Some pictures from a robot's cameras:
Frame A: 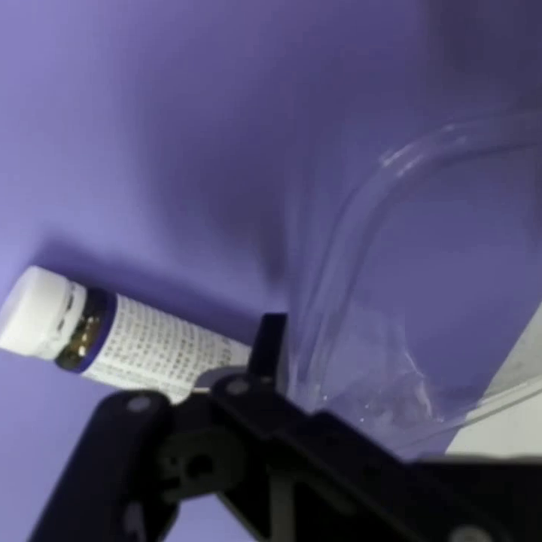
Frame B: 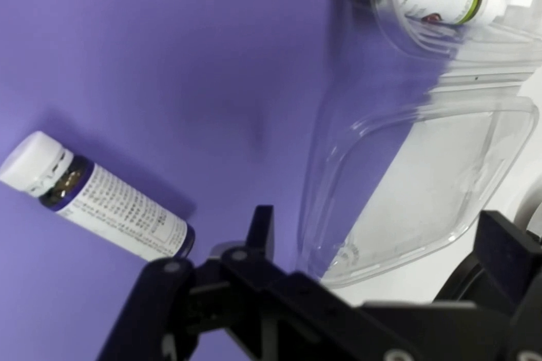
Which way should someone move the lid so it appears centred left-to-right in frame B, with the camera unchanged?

left

